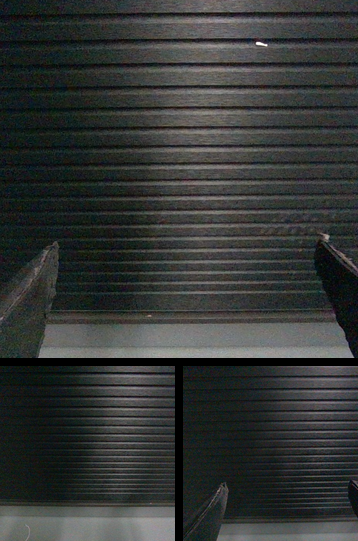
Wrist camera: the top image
| the small white fleck near (262, 44) offset left or right of the gripper | 91 mm to the right |
| fingertip approach distance the small white fleck near (262, 44) | 254 mm |
